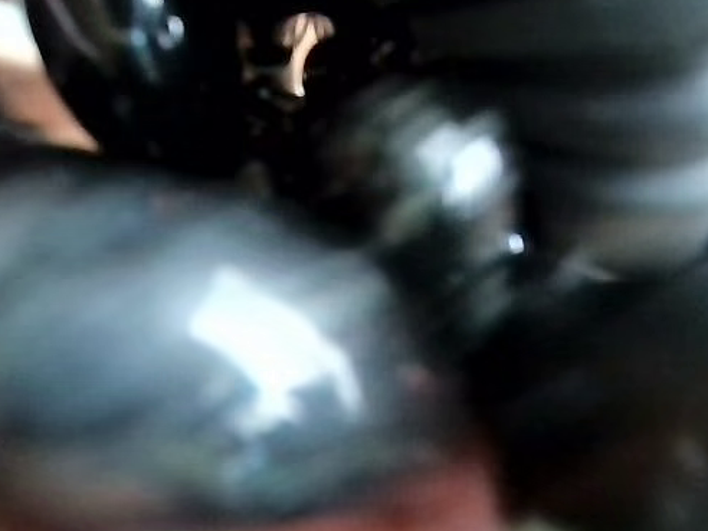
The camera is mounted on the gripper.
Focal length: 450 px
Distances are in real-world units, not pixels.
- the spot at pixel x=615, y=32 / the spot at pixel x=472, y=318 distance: 41mm.
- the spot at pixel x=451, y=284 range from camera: 69mm.
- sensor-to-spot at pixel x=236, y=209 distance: 62mm.
